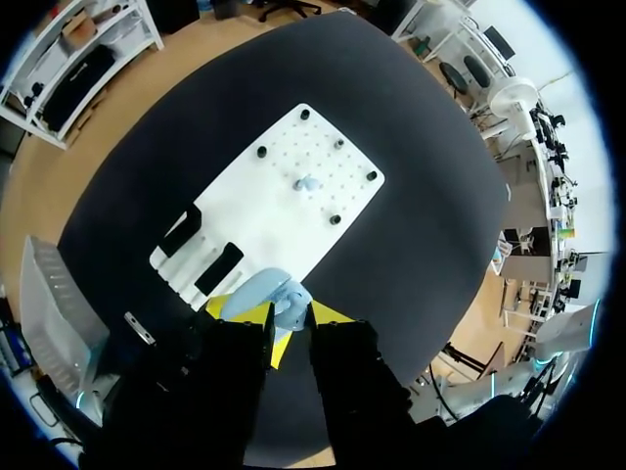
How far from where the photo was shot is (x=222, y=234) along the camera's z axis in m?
0.230

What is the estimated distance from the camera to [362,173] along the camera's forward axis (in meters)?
0.263

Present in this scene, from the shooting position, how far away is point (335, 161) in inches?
10.14

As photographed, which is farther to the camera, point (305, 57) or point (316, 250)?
point (305, 57)

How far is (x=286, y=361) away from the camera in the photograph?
23.5cm

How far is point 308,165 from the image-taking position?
251 millimetres

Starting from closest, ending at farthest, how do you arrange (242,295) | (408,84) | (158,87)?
1. (242,295)
2. (158,87)
3. (408,84)

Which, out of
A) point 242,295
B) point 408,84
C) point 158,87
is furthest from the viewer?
point 408,84

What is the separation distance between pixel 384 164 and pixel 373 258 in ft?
0.444

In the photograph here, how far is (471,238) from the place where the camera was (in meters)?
0.299

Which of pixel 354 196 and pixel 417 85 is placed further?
pixel 417 85

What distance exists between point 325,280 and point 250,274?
0.090 metres

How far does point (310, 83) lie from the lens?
0.865ft

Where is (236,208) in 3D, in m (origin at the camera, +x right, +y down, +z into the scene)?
(-0.074, -0.024, 0.234)

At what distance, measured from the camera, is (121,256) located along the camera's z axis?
0.684 feet

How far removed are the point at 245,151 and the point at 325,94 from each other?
0.503ft

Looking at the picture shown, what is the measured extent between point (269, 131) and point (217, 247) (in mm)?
159

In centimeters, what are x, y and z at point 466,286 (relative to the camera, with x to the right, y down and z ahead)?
(32.1, 11.1, 29.2)

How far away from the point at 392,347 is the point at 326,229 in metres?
0.216

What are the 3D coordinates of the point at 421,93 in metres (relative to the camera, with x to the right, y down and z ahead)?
(0.249, -0.277, 0.302)

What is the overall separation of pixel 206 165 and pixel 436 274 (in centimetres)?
37.7

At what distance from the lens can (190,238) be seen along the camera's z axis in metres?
0.212

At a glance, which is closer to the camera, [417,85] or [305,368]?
[305,368]
